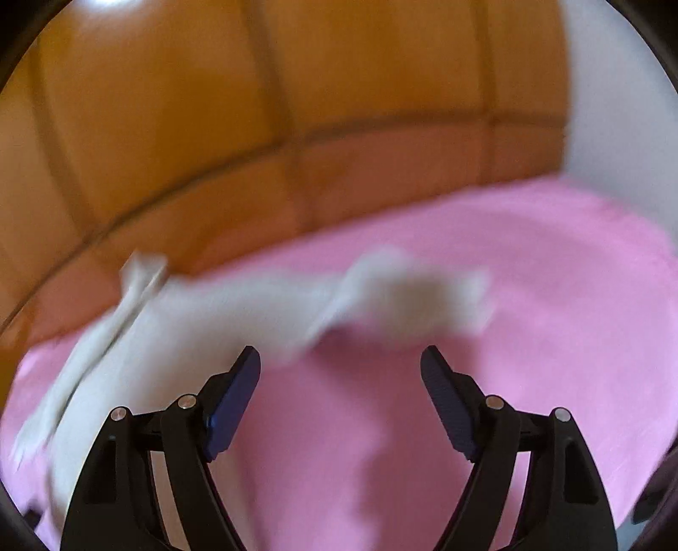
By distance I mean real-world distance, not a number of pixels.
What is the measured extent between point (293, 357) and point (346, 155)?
0.328 meters

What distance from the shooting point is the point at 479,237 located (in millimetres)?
323

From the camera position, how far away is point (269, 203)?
16.57 inches

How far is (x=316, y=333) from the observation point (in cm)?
25.9

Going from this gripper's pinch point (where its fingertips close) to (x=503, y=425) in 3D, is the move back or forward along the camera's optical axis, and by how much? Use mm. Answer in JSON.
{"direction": "back", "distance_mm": 70}

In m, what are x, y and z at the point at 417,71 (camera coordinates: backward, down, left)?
(-0.311, -0.352, -0.132)

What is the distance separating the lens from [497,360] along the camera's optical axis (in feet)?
0.634

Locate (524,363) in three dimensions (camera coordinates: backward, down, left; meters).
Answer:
(-0.182, 0.070, -0.166)

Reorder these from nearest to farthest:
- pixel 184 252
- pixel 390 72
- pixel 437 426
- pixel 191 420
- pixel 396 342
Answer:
pixel 191 420 → pixel 437 426 → pixel 396 342 → pixel 390 72 → pixel 184 252

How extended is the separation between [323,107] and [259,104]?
0.097m

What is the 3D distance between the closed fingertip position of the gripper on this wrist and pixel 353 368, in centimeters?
10.3

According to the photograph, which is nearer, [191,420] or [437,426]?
[191,420]

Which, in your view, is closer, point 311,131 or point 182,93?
point 182,93

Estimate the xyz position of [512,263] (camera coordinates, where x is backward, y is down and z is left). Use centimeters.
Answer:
(-27.1, -2.5, -21.4)

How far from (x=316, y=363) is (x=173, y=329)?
186mm

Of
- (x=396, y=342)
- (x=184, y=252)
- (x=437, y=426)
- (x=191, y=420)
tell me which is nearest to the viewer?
(x=191, y=420)

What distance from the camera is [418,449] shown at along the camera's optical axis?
159 millimetres

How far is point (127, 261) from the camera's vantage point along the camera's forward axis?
0.385 metres

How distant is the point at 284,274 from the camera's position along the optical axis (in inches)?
13.97

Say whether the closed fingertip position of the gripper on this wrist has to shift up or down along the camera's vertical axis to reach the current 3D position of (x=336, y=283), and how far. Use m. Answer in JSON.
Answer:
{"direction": "up", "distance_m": 0.037}

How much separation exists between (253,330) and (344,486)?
0.589ft

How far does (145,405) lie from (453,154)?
0.626m

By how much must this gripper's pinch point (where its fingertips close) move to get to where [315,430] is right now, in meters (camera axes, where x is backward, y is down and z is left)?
(-0.058, 0.081, 0.019)

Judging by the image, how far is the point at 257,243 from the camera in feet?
1.509

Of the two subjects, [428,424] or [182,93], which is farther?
[182,93]

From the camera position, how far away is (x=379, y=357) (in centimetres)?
22.6

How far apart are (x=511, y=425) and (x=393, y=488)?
13.1cm
